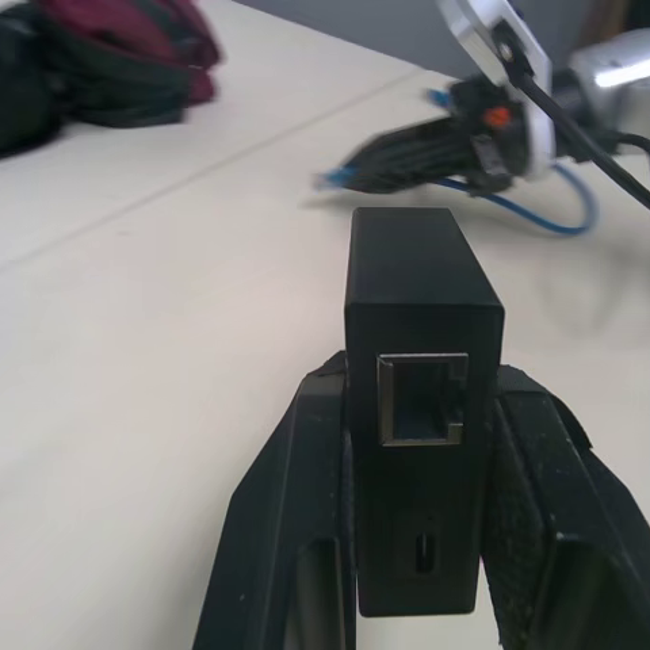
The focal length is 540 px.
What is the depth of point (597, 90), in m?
0.279
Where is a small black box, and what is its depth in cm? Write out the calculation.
Location: (423, 318)
Edge pixels: (348, 412), (490, 412)
Span in pixels = 490 − 348 = 142 px
Physical span ≈ 1.9 cm
Depth = focal length × physical span ÷ span in pixels = 540 × 1.9 ÷ 142 = 7.2 cm
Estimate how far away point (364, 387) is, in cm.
7.1
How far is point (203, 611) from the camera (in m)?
0.053
